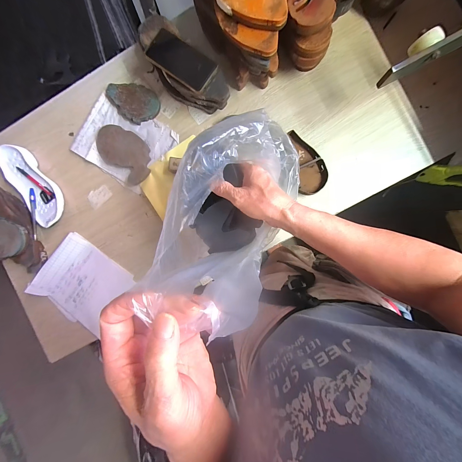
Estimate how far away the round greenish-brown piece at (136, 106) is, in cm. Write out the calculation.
Edge pixels: (107, 86), (157, 115)
True size parallel to the image plane: about 15.9 cm
Size in the image = sqrt((157 - 107)^2 + (115 - 86)^2) = 58 px
Focal length: about 220 px
Distance from the camera = focal length * true size / size in the image = 220 * 15.9 / 58 = 60.3 cm
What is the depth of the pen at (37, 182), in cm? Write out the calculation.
Edge pixels: (16, 166), (54, 198)
True size parallel to the image plane: about 13.7 cm
Size in the image = sqrt((54 - 16)^2 + (198 - 166)^2) = 50 px
Distance from the camera = focal length * true size / size in the image = 220 * 13.7 / 50 = 60.3 cm
